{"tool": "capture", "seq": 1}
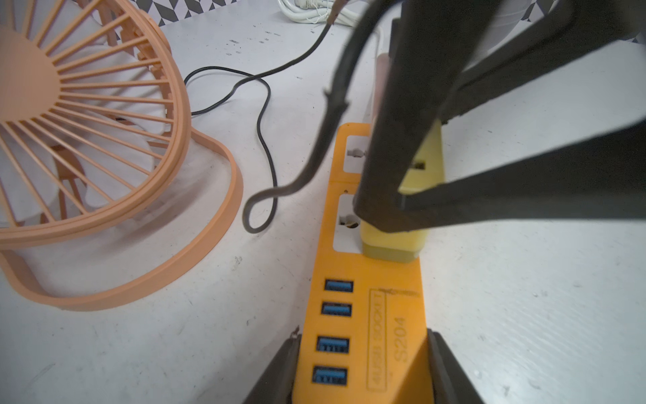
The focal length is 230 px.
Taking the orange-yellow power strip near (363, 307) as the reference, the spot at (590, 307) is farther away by 2.7 cm.
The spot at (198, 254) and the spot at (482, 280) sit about 16.7 cm from each other.
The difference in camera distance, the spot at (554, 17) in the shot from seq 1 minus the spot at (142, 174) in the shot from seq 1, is -6.6 cm.
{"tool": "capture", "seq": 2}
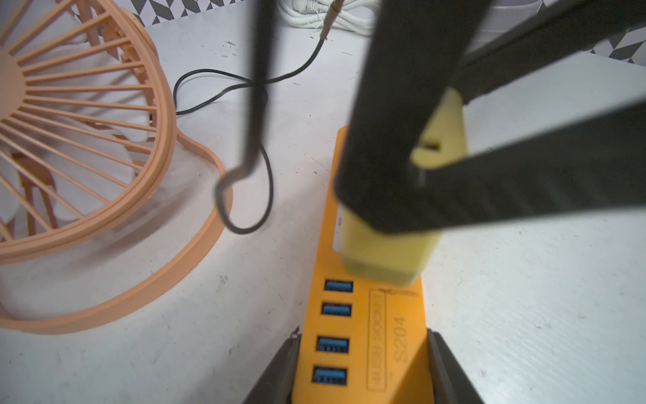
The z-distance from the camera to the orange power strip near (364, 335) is 8.4 cm.
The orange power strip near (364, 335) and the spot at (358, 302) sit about 1.1 cm from each other.
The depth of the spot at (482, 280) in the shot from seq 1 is 12.7 cm.
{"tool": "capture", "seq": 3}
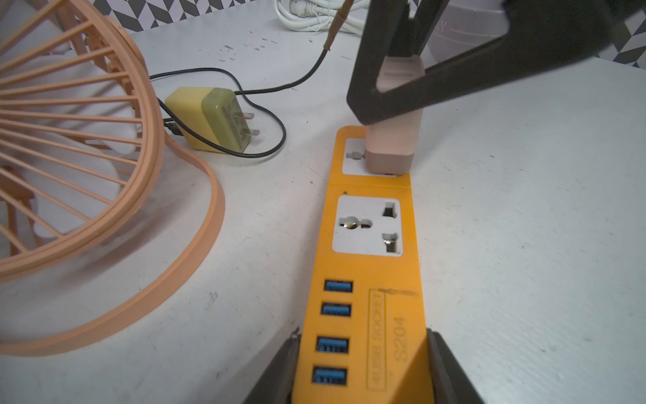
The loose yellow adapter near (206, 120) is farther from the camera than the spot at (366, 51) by 9.7 cm.
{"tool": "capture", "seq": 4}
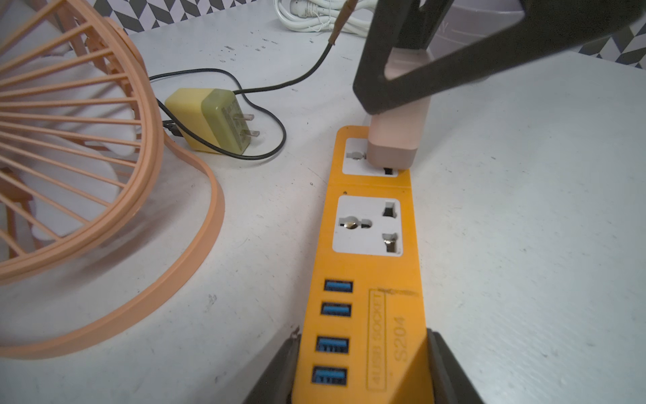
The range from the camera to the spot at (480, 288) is 13.1 cm.
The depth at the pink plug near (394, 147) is 11.9 cm.
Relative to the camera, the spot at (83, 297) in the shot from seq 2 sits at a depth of 13.7 cm.
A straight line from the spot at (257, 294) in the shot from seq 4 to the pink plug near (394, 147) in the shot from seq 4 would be 10.8 cm long.
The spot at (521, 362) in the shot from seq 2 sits 11.1 cm from the camera.
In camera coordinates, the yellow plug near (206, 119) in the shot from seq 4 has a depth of 17.8 cm.
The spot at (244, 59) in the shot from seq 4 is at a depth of 32.0 cm.
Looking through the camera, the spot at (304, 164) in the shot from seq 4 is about 19.2 cm away.
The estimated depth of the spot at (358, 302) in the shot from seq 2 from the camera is 9.1 cm.
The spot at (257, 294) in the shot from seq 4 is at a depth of 13.0 cm.
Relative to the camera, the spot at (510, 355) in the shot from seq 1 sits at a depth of 10.8 cm.
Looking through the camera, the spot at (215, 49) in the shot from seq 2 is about 34.4 cm away.
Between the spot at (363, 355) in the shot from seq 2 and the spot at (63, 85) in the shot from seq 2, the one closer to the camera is the spot at (363, 355) in the shot from seq 2.
